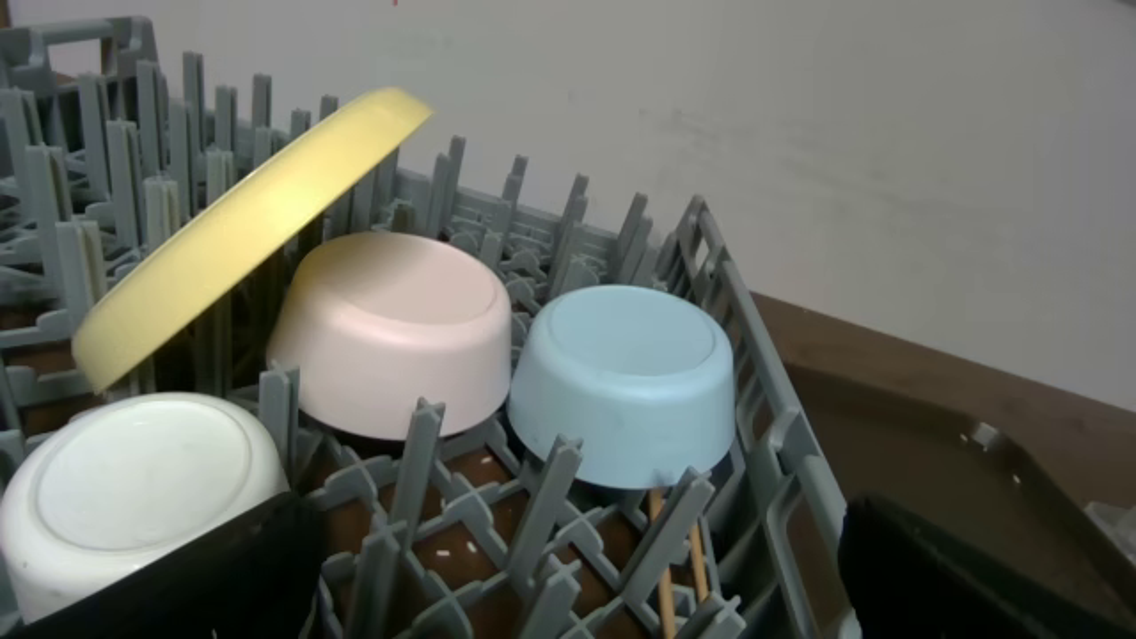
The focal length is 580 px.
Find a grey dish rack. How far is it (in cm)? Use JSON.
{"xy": [125, 157], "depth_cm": 32.4}
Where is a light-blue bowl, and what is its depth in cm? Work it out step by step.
Pixel: (625, 366)
Endpoints: (512, 387), (732, 387)
Apparent size = 732 - 512 = 220 px
Physical size ~ 10.2 cm
Distance = focal length * physical size / apparent size = 580 * 10.2 / 220 = 26.9 cm
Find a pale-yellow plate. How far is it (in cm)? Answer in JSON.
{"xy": [238, 231], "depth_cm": 18.2}
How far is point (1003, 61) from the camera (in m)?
0.513
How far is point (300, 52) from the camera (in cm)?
53.9
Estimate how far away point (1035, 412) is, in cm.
59.2
